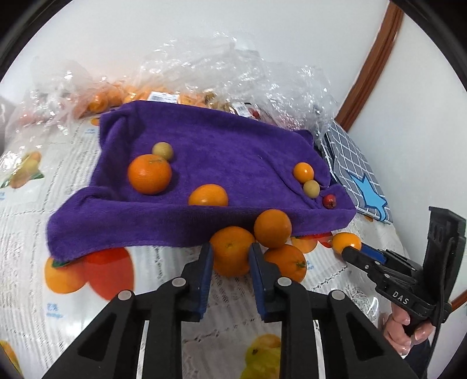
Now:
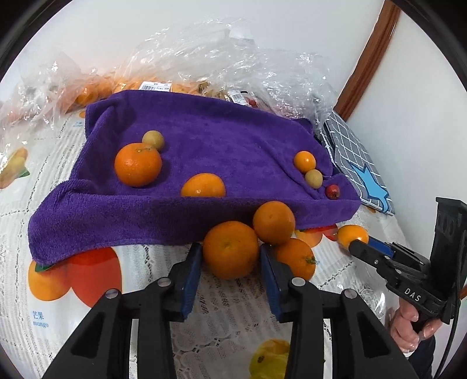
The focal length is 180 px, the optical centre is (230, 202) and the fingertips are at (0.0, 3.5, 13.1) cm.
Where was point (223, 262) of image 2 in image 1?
[225, 263]
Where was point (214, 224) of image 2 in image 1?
[217, 229]
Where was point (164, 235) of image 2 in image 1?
[173, 238]
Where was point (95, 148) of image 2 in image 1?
[110, 157]
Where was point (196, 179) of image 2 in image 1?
[202, 189]
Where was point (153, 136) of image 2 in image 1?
[163, 147]
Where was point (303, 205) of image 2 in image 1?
[300, 213]
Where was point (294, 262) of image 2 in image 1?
[285, 265]
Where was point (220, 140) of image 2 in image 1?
[224, 151]
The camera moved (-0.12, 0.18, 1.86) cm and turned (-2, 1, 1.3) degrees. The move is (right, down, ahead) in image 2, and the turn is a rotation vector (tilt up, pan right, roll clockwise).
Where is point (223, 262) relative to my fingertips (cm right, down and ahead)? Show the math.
Same point in image 1: (225, 263)
Lens distortion: small
Corrected for the turn = (225, 263) rotated by (2, -1, -1.3) degrees = (223, 256)
Shift in y = 256 - 262 = -6 px, too small to triangulate
Depth by eye: about 10.3 cm
Right of the camera: about -0.4 cm
Down from the camera: about 3.6 cm
Offset = (right, down, depth) - fingertips = (-0.4, 3.6, 10.3) - (0.0, 3.5, 13.1) = (-0.4, 0.1, -2.8) cm
Between the fingers? maybe
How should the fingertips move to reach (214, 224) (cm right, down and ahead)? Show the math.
Same point in image 1: (217, 229)
Lens distortion: small
Corrected for the turn = (217, 229) rotated by (2, -1, -1.3) degrees = (214, 223)
Shift in y = 223 - 224 = -1 px, too small to triangulate
Depth by eye: about 12.9 cm
Right of the camera = (x - centre x) * depth / focal length = (214 - 230) * 12.9 / 180 = -1.1 cm
Down from the camera = (y - centre y) * depth / focal length = (224 - 202) * 12.9 / 180 = 1.6 cm
Offset = (right, down, depth) - fingertips = (-1.1, 1.6, 12.9) - (0.0, 3.5, 13.1) = (-1.1, -1.9, -0.2) cm
Between the fingers? no
